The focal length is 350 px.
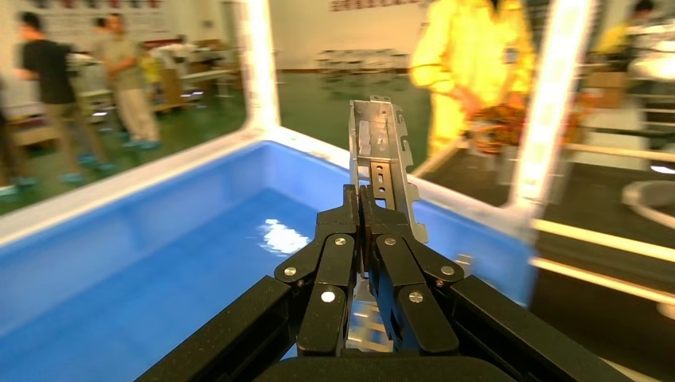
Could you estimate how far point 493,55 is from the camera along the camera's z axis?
117.9 centimetres

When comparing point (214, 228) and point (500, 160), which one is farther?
point (500, 160)

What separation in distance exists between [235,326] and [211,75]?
5111 mm

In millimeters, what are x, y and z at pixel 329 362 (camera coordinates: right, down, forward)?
(-2, 34, 69)

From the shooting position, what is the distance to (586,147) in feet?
4.558

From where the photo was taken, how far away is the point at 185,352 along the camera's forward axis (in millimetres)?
77

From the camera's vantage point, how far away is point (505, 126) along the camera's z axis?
3.992ft

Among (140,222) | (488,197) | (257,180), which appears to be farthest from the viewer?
(488,197)

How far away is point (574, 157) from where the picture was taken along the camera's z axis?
142.2 centimetres

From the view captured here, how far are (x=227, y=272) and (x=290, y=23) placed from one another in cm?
568.9

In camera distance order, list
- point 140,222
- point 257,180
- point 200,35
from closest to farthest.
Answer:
point 140,222
point 257,180
point 200,35

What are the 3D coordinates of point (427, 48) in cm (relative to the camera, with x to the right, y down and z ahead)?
(30.4, -50.0, 117.2)

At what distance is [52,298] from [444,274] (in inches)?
14.63

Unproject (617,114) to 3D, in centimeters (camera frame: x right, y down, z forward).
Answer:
(228.0, -66.3, 280.3)

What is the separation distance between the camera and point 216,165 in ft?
1.406

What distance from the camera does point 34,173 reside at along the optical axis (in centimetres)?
277.9

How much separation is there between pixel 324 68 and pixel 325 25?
61.5 centimetres

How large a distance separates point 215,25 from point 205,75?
3.707 ft

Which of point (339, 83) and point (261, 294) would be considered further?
point (339, 83)

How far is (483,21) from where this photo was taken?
1.151 m

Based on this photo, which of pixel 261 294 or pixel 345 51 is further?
pixel 345 51

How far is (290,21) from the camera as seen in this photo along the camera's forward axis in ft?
17.406

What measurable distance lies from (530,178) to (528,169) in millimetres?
12
